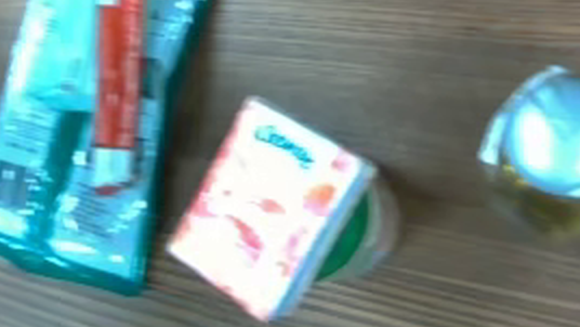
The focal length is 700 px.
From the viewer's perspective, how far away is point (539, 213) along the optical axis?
0.25 m

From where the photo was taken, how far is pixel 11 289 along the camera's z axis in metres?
0.45

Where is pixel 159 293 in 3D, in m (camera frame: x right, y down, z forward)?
(-0.079, 0.077, 0.414)

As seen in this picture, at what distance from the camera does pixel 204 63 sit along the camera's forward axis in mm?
419

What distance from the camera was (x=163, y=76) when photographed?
0.41 metres

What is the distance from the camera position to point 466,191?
36.2 centimetres

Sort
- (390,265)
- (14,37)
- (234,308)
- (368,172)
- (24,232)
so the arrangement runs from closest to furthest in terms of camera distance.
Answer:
1. (368,172)
2. (390,265)
3. (234,308)
4. (24,232)
5. (14,37)

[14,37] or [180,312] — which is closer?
[180,312]

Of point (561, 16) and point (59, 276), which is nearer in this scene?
point (561, 16)

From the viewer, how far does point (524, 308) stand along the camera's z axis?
34.8 cm

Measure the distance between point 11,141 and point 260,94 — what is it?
0.17 metres

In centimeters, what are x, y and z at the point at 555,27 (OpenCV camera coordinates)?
(12.6, -6.6, 35.5)

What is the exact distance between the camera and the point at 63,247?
42.0 cm

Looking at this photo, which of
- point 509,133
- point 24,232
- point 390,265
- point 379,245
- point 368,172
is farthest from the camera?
point 24,232

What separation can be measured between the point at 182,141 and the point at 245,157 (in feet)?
0.48

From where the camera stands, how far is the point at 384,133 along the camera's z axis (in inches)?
14.87

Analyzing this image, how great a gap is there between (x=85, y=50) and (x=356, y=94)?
160 millimetres

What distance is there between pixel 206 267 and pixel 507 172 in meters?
0.12

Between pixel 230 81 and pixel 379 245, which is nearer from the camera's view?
pixel 379 245

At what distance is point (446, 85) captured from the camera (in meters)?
0.37

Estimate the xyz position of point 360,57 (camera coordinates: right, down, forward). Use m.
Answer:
(0.037, -0.058, 0.386)

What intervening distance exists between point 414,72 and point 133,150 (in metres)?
0.16

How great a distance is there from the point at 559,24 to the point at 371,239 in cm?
14.1
